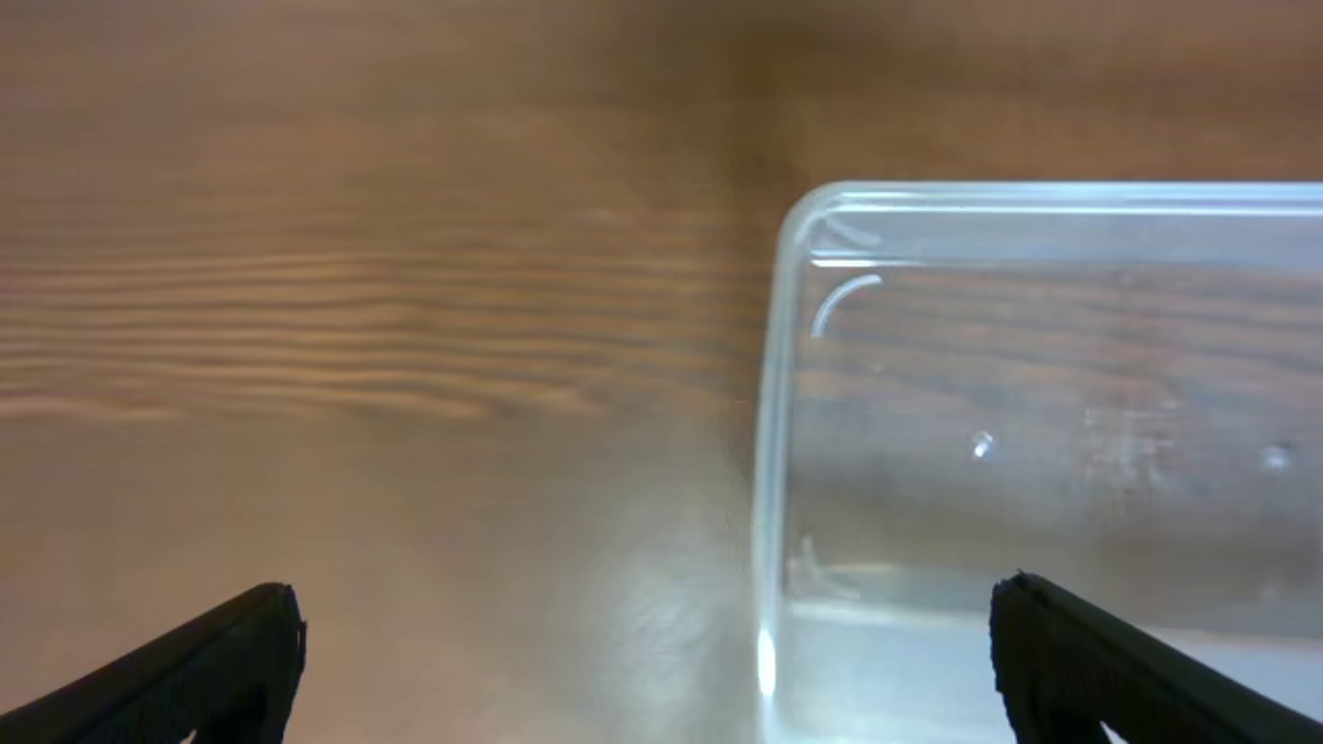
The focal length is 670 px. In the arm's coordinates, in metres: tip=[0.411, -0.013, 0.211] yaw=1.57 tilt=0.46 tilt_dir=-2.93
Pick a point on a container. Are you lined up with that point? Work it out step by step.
Container: pixel (1040, 414)
Where the gripper would land: (710, 442)
Offset right in the image ≈ 0.148 m
Offset up in the image ≈ 0.015 m
Image right, in the arm's axes = (cos(yaw), sin(yaw)) = (cos(1.57), sin(1.57)) = (0.001, 1.000)
Image up, in the arm's axes = (-sin(yaw), cos(yaw)) = (-1.000, 0.001)
Move = offset right * image right + offset up * image up = 0.148 * (0.001, 1.000) + 0.015 * (-1.000, 0.001) = (-0.015, 0.148) m
New position = tip + move = (0.411, -0.013) + (-0.015, 0.148) = (0.396, 0.135) m
Length of the move = sqrt((-0.015)^2 + 0.148^2) = 0.149 m
Lined up (within 0.02 m)? 0.149 >= 0.02, so no
